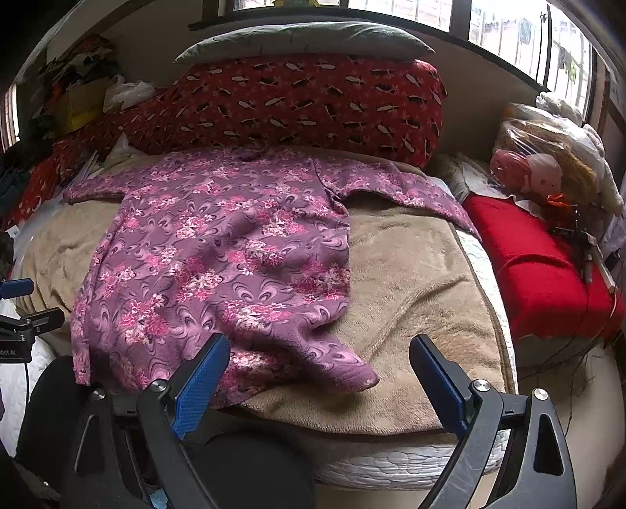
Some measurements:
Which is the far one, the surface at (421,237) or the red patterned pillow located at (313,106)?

the red patterned pillow located at (313,106)

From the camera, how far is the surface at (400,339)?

23.8 cm

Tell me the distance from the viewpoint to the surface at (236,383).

18.5 cm

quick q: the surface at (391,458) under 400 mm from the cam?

yep

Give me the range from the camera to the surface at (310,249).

28.0 cm

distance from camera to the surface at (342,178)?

42.3 cm

